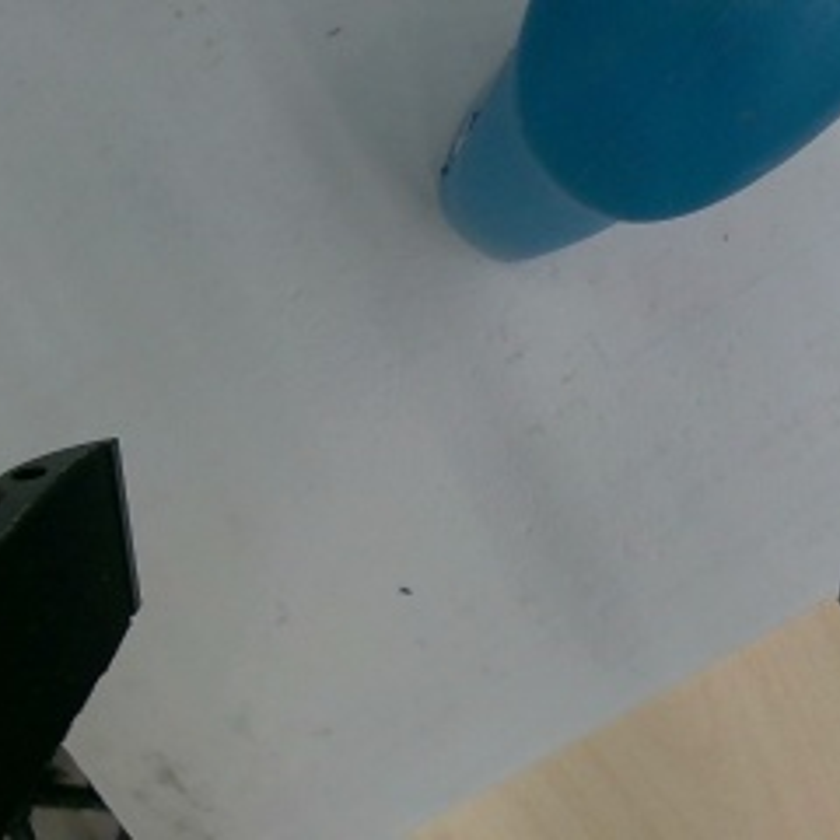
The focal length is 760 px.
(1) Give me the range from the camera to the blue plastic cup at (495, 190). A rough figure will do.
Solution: ~7in
